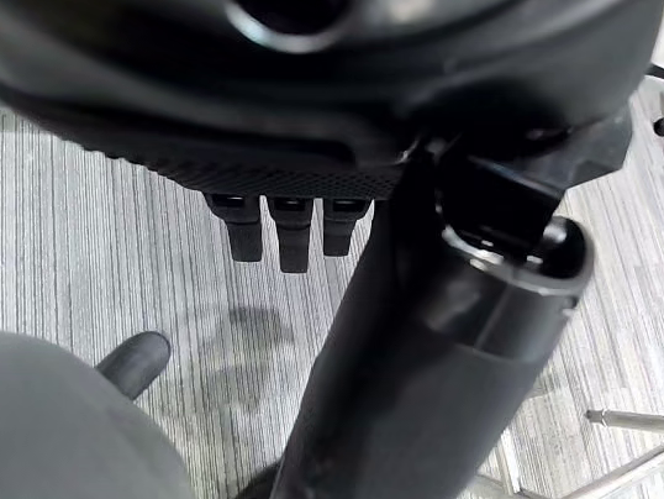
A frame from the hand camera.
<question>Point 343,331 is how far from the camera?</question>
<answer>~7.7 centimetres</answer>
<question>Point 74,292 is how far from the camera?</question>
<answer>~54.5 centimetres</answer>
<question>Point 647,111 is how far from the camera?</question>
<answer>~118.6 centimetres</answer>
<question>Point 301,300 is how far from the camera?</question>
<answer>~66.4 centimetres</answer>
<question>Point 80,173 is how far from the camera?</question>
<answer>~58.9 centimetres</answer>
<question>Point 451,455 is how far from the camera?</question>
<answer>~6.9 centimetres</answer>
